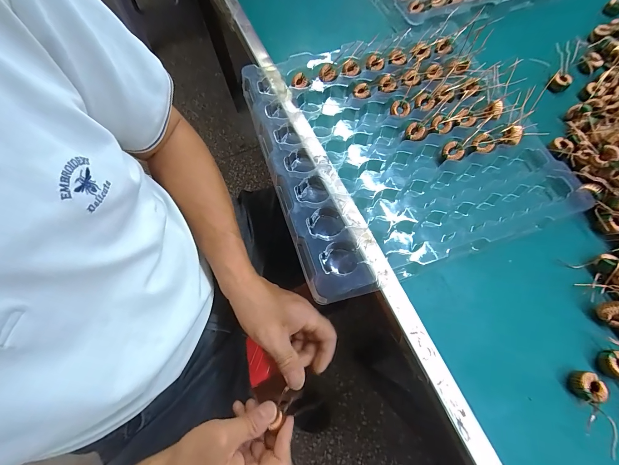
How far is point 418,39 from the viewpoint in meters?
0.354

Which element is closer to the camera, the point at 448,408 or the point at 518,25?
the point at 448,408

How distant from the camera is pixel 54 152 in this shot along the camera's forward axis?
17.6cm

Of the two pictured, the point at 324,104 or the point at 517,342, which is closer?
the point at 517,342

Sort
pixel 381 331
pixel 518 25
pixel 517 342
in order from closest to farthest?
pixel 517 342 < pixel 518 25 < pixel 381 331

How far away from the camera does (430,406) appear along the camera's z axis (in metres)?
0.798

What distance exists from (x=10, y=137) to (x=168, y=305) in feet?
0.596

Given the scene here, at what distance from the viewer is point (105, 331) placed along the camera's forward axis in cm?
22.9

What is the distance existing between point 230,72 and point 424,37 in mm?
953

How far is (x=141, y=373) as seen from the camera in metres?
0.253

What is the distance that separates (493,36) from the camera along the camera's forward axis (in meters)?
0.425

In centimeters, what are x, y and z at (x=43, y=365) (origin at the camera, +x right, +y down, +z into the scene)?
(-18.0, 9.0, 18.5)

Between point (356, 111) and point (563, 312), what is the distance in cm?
28.8

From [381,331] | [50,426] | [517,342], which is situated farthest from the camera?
[381,331]

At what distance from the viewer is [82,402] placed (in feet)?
0.693

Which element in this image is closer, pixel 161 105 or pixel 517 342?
pixel 517 342

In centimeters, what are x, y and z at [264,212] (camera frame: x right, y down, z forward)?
(-8.2, -3.6, 50.3)

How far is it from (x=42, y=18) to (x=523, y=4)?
566mm

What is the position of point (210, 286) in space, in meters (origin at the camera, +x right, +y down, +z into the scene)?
(-0.120, 0.066, 0.330)

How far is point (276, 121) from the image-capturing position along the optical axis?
1.023 ft

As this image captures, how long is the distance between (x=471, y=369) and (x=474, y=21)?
1.394 ft

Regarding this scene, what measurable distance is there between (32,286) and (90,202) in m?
0.063

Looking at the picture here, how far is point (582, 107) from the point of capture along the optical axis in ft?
1.020
